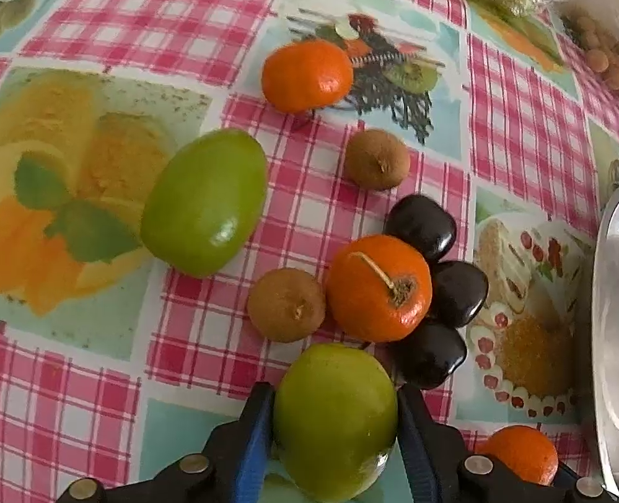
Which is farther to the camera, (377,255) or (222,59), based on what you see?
(222,59)

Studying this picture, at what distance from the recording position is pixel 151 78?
14.9 centimetres

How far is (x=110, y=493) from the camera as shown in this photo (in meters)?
0.064

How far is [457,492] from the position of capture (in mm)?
65

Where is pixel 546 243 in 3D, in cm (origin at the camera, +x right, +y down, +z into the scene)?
(13.3, -0.7, 18.5)

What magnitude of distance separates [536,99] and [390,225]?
0.179 metres

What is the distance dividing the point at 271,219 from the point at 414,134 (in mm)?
86

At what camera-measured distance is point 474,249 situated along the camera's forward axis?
0.555 ft

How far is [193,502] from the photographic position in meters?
0.065

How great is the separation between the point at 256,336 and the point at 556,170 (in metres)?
0.213

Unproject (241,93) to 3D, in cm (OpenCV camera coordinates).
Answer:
(-3.1, -7.1, 15.9)

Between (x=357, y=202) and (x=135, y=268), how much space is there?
0.092m

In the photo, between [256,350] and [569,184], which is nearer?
[256,350]

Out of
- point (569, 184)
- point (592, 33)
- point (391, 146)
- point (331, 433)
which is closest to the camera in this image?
point (331, 433)

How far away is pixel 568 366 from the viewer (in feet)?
0.553

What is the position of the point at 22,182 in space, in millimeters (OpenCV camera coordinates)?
(-118, -32, 123)

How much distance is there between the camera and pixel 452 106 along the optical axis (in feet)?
0.630

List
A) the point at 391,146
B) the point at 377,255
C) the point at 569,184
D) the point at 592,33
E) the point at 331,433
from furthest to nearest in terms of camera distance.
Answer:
1. the point at 592,33
2. the point at 569,184
3. the point at 391,146
4. the point at 377,255
5. the point at 331,433

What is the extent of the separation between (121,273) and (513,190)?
0.195 metres

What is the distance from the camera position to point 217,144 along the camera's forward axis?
118mm

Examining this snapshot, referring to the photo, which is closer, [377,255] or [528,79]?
[377,255]

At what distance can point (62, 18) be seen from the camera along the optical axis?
0.479ft

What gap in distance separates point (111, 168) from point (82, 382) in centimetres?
8.1
